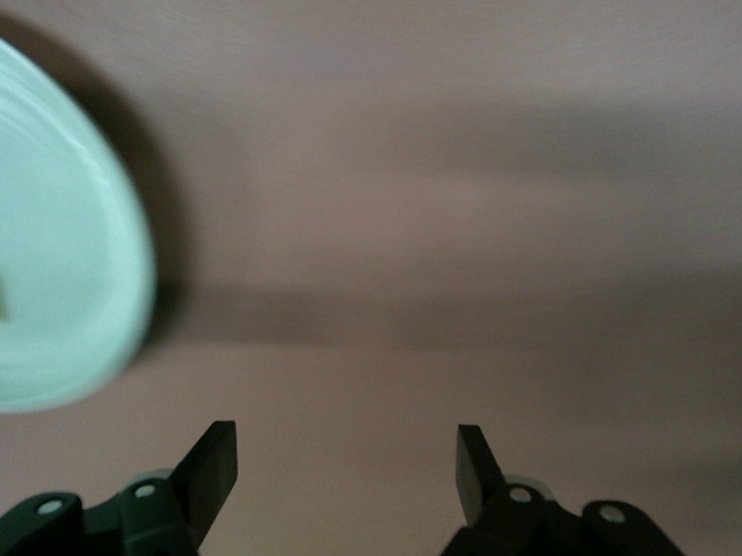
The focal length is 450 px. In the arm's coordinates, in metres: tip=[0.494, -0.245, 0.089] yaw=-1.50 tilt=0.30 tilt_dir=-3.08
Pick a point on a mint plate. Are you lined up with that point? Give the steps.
Mint plate: pixel (58, 291)
Where the gripper would land: (355, 328)
Gap right in the image ≈ -0.157 m
Gap up in the image ≈ 0.030 m
Image right, in the arm's axes = (cos(yaw), sin(yaw)) = (cos(-1.50), sin(-1.50)) = (0.071, -0.997)
Image up, in the arm's axes = (-sin(yaw), cos(yaw)) = (0.997, 0.071)
Move = gap right × image right + gap up × image up = -0.157 × (0.071, -0.997) + 0.030 × (0.997, 0.071) = (0.019, 0.159) m
Target = tip + move = (0.494, -0.245) + (0.019, 0.159) = (0.513, -0.086) m
Length of the move = √(0.019² + 0.159²) = 0.160 m
Lined up (within 0.02 m)? 0.160 ≥ 0.02, so no
